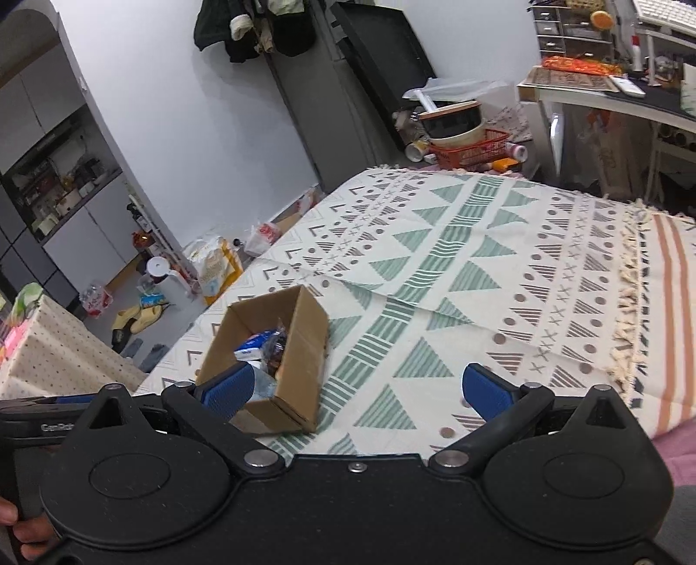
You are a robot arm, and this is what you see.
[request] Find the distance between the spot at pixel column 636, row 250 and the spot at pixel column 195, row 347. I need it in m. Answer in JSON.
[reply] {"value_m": 0.854}
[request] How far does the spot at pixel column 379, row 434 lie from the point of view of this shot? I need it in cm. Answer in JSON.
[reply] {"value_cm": 35.8}
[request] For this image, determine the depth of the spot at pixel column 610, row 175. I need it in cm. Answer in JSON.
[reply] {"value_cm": 68.2}
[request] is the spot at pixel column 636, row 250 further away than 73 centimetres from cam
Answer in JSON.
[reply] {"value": false}
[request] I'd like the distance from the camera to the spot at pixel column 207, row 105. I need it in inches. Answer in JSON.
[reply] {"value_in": 50.7}
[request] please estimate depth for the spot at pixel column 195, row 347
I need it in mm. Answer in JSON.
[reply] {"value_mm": 607}
